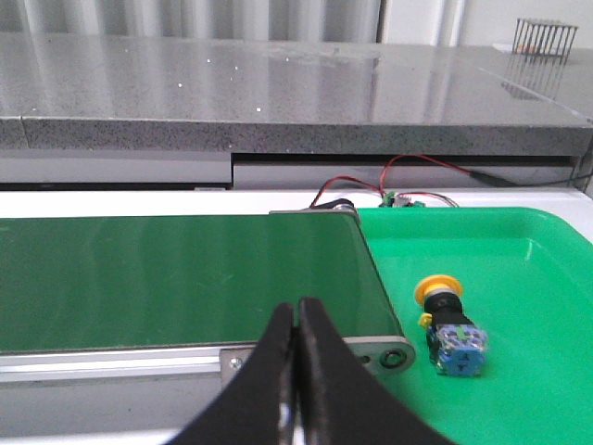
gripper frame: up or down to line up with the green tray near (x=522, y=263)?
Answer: down
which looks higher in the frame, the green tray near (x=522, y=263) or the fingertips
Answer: the green tray near (x=522, y=263)
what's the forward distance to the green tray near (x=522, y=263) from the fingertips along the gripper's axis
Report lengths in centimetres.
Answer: 31.0
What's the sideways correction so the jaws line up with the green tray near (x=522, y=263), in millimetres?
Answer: right by 220
